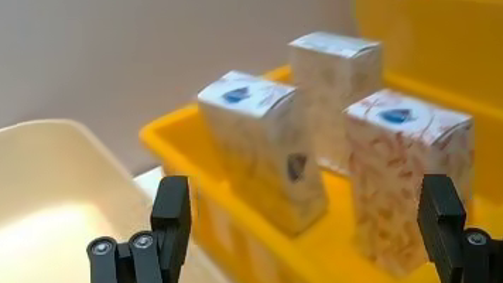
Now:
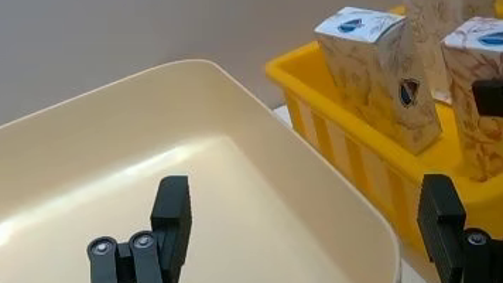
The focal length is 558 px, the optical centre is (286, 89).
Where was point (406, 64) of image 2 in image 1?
[294, 137]
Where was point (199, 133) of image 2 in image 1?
[61, 202]
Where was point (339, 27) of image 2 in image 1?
[224, 96]
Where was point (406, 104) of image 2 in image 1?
[293, 179]
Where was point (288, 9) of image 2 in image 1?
[167, 64]
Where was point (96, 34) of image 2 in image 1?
out of view
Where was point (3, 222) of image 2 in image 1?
out of view
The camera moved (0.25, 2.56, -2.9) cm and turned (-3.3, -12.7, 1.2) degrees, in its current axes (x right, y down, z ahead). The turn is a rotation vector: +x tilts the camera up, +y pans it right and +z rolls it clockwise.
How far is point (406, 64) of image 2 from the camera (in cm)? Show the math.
Match in image 1: (294, 137)
Lens distortion: small
Without the rotation = (294, 137) rotated by (3.3, 12.7, -1.2) degrees = (421, 104)
Disparity in y = 104 − 64 = 40 px
Pixels from centre = 104 − 89 = 15 px
Depth = (focal length × move down − pixels from centre × move ahead) / disparity = (558 × 2.56 − 15 × (-2.9)) / 40 = (1428.48 − (-43.5)) / 40 = 1471.98 / 40 = 36.8 cm
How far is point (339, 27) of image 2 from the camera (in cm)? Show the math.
Match in image 1: (224, 96)
Lens distortion: small
Without the rotation = (224, 96) rotated by (3.3, 12.7, -1.2) degrees = (348, 64)
Disparity in y = 64 − 27 = 37 px
Pixels from centre = 64 − 89 = -25 px
Depth = (focal length × move down − pixels from centre × move ahead) / disparity = (558 × 2.56 − (-25) × (-2.9)) / 37 = (1428.48 − 72.5) / 37 = 1355.98 / 37 = 36.6 cm
